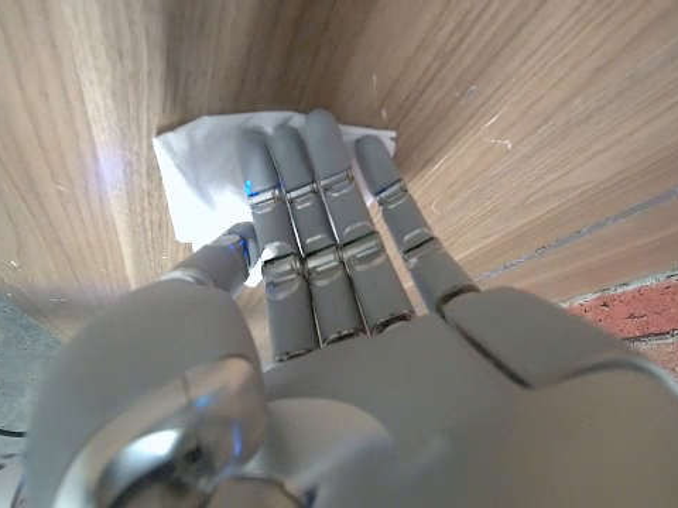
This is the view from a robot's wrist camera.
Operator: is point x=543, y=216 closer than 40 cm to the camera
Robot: yes
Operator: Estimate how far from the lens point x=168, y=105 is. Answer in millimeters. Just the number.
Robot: 116
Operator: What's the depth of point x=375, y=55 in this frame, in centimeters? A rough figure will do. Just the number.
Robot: 12
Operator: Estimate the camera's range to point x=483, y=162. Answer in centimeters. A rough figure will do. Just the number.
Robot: 18
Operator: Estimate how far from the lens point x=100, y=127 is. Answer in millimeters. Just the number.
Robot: 118
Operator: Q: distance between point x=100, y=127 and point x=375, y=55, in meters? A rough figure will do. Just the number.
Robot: 0.11
